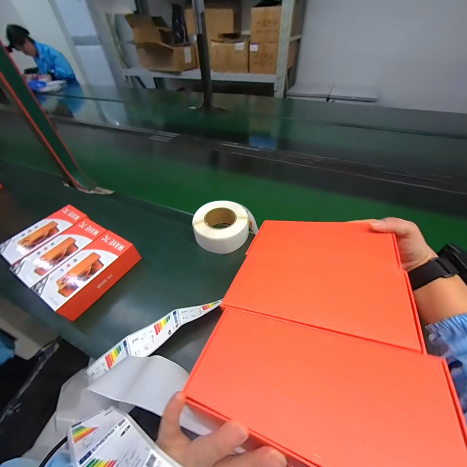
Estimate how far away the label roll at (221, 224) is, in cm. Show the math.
Edges: (192, 227), (257, 227)
Physical size ≈ 16.8 cm
Size in pixels = 257 - 192 = 65 px
Focal length ≈ 210 px
Depth = focal length * physical size / size in pixels = 210 * 16.8 / 65 = 54.3 cm
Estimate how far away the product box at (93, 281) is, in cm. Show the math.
Edges: (50, 307), (125, 239)
Physical size ≈ 22.6 cm
Size in pixels = sqrt((125 - 50)^2 + (307 - 239)^2) = 101 px
Depth = focal length * physical size / size in pixels = 210 * 22.6 / 101 = 47.0 cm
